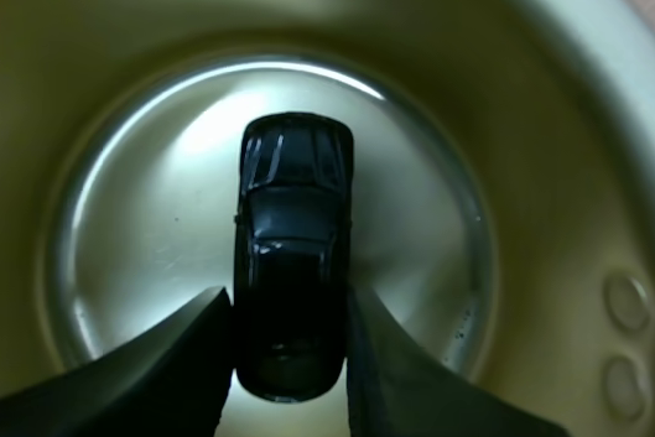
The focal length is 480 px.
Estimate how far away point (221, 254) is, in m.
0.141
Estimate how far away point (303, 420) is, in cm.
14.3
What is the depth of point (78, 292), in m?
0.143
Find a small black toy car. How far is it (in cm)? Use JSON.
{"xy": [294, 246], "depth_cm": 10.3}
